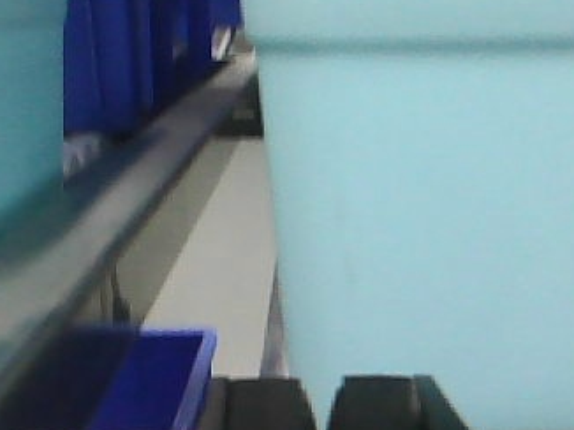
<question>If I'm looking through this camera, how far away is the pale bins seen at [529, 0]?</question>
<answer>182 millimetres.</answer>
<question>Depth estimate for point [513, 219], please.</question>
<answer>204 millimetres.</answer>
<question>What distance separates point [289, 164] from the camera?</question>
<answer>210 millimetres.</answer>
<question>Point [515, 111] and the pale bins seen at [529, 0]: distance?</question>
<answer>25 millimetres.</answer>
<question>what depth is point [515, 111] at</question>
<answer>194 millimetres.</answer>
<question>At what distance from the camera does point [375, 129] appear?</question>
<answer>200 millimetres.</answer>
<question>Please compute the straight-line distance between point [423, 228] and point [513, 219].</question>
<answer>21 millimetres.</answer>
